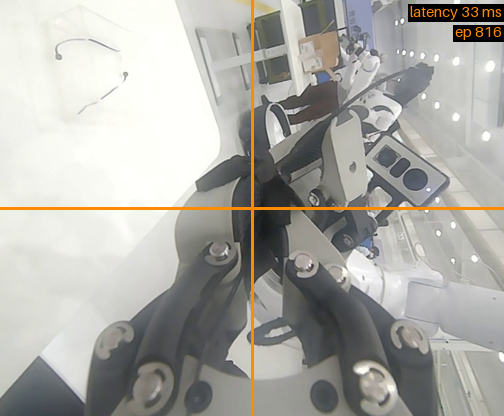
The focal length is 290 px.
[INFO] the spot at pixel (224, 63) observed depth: 1.94 metres.
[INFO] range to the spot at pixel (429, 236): 5.72 metres.
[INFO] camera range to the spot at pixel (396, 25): 5.95 metres.
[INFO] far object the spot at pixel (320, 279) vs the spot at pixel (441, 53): The spot at pixel (441, 53).
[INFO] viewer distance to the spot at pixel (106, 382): 0.07 metres.
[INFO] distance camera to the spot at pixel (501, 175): 5.02 metres.
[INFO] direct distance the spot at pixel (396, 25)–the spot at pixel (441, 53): 1.16 metres.
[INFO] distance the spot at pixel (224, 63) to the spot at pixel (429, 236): 5.54 metres.
